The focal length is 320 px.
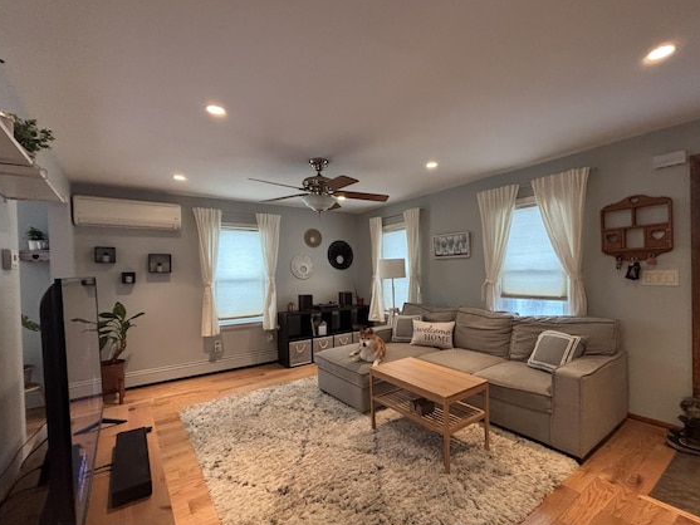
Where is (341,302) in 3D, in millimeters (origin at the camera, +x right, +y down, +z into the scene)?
(-127, 685, 5461)

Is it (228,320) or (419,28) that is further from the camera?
(228,320)

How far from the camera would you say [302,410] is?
3.09 meters

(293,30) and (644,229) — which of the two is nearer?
(293,30)

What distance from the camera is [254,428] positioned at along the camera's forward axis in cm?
278

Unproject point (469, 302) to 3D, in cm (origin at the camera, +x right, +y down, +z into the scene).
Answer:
(152, 51, 398)

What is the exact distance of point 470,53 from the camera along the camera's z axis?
1.65 metres

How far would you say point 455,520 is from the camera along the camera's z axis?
5.35 feet

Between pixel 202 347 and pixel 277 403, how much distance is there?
1.78 meters

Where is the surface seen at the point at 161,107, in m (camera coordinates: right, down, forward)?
(-1.18, -0.98, 2.19)

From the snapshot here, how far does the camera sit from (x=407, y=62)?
172cm

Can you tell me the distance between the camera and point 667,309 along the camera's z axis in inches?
96.0

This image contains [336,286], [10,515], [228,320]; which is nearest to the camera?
[10,515]

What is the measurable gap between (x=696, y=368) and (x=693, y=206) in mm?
1237

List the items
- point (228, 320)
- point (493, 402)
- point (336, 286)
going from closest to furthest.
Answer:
point (493, 402) → point (228, 320) → point (336, 286)

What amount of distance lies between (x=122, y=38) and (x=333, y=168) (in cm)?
202

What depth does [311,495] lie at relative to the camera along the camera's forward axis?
1906mm

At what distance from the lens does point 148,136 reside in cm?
264

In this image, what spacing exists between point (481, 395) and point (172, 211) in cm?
410

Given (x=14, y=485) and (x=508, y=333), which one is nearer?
(x=14, y=485)

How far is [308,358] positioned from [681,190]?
175 inches

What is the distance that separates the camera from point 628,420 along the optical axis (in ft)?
8.50

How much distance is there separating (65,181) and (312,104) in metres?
3.12
